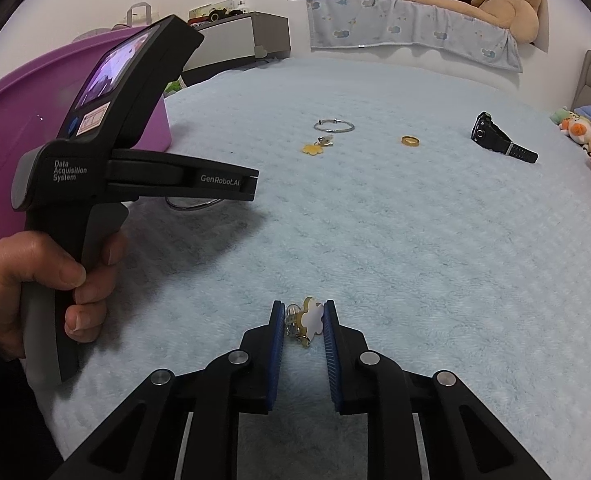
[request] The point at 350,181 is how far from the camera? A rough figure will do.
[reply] 0.20 m
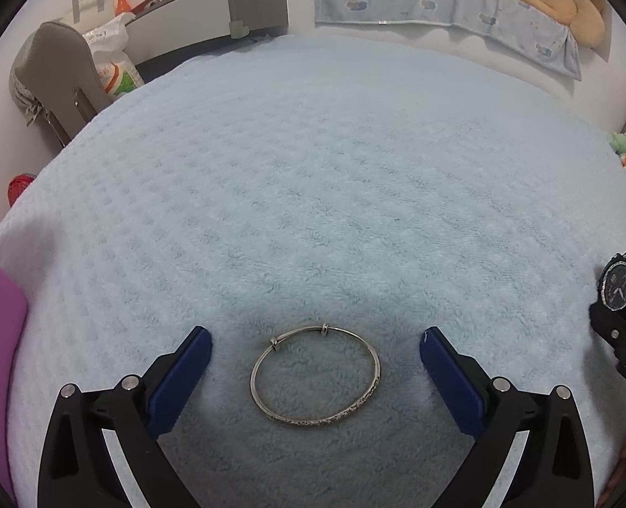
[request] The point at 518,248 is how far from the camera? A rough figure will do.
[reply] 0.13 m
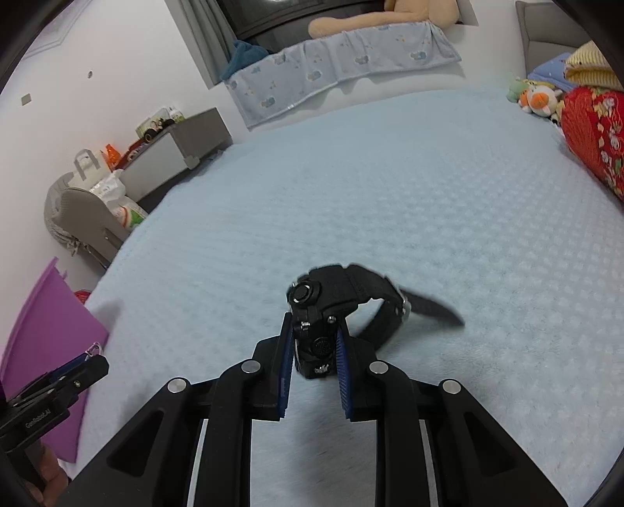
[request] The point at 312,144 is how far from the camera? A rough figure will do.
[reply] 0.60 m
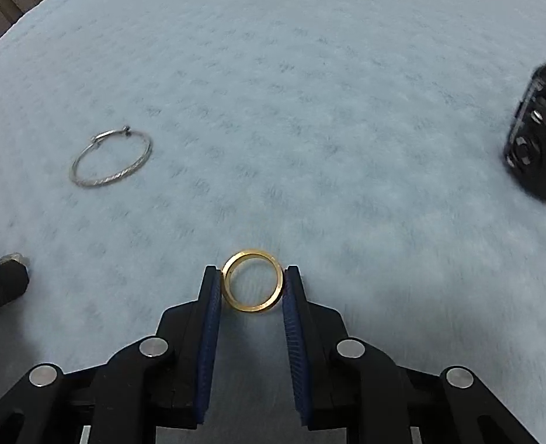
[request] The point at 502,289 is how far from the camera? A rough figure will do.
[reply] 0.11 m
